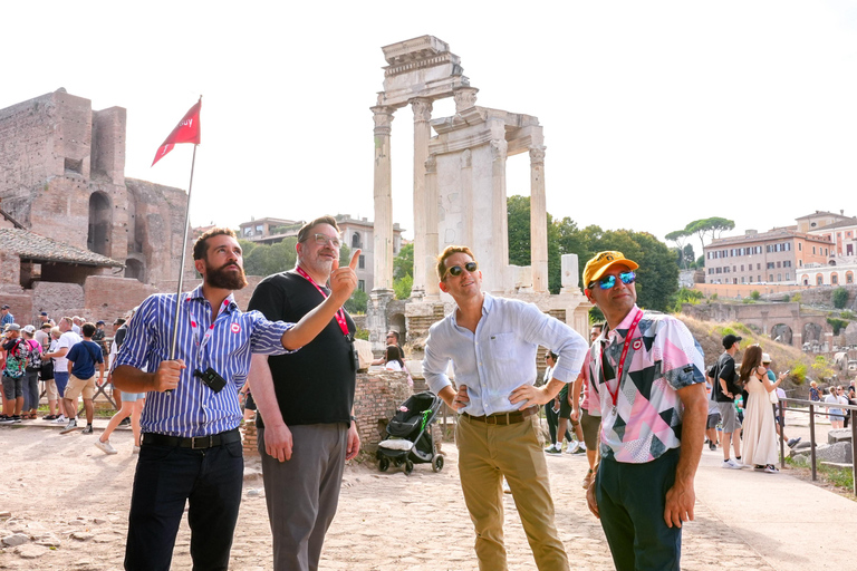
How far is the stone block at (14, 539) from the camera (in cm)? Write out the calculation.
Opposite edges: (0, 542), (28, 536)
Actual span ≈ 20.3 cm
Apparent span = √((28 - 0)² + (542 - 536)²) = 29 px
Focal length ≈ 710 px
Depth = focal length × actual span / apparent span = 710 × 20.3 / 29 = 497.0 cm
